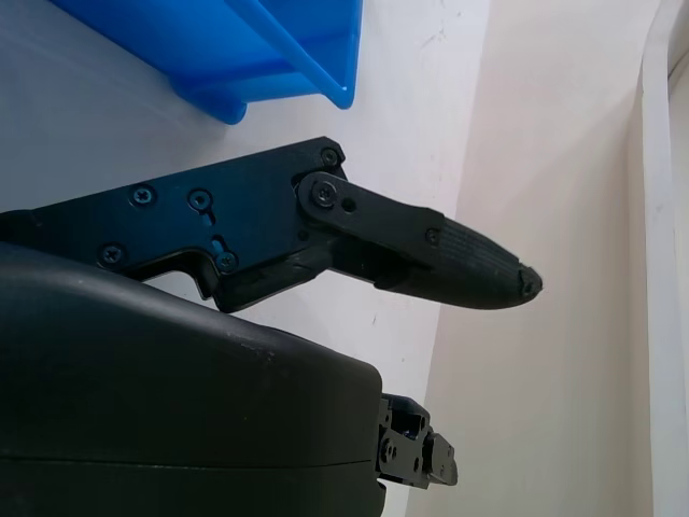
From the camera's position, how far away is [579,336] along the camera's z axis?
0.630m

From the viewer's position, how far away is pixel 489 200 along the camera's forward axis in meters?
0.773

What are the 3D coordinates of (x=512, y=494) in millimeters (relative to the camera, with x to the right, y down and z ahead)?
(227, 335, 598)

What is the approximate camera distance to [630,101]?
27.68 inches

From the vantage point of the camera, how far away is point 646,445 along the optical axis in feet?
1.493

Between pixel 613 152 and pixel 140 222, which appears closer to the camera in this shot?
pixel 140 222

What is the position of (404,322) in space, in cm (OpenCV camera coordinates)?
(5.2, 6.4, 43.3)

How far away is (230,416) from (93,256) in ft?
0.117

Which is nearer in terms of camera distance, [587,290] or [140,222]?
[140,222]

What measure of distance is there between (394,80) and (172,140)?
0.246 metres

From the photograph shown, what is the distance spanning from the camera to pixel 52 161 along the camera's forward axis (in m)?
0.150

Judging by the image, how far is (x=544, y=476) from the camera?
1.929ft

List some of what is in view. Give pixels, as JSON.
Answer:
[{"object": "tray", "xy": [281, 55]}]

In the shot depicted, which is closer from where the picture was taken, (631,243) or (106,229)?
(106,229)

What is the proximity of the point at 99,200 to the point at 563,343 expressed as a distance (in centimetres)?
68.6

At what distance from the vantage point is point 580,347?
2.047 feet

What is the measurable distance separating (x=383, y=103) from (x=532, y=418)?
509 mm

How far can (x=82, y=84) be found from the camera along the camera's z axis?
15.8 centimetres
